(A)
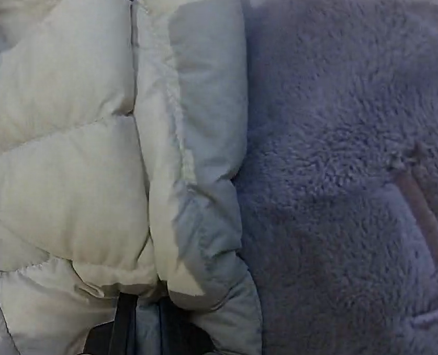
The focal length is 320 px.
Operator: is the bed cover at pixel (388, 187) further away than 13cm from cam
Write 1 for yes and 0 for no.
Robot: 0
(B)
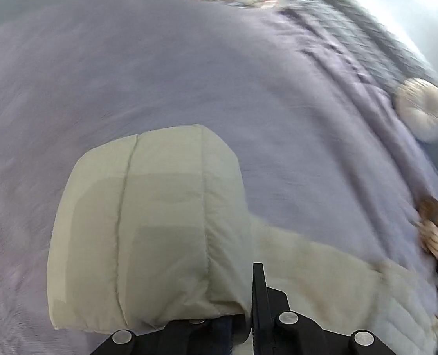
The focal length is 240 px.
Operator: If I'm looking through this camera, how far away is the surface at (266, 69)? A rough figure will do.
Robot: About 49cm.
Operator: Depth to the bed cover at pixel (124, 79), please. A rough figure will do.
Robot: About 25cm.
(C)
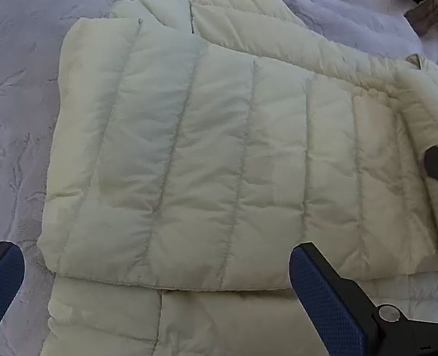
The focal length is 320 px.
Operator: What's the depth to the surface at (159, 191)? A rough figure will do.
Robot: About 17cm.
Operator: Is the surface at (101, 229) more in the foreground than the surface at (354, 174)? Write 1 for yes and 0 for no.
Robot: 1
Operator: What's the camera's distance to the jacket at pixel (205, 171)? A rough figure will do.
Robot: About 18cm.
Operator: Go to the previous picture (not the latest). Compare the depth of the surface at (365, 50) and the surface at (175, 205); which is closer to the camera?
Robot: The surface at (175, 205).
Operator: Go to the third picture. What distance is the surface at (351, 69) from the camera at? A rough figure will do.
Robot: About 26cm.
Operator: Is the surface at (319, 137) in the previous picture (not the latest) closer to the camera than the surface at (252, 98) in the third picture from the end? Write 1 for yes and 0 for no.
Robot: 0
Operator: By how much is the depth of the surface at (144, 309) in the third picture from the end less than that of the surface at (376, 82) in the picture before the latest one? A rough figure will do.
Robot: 101cm.
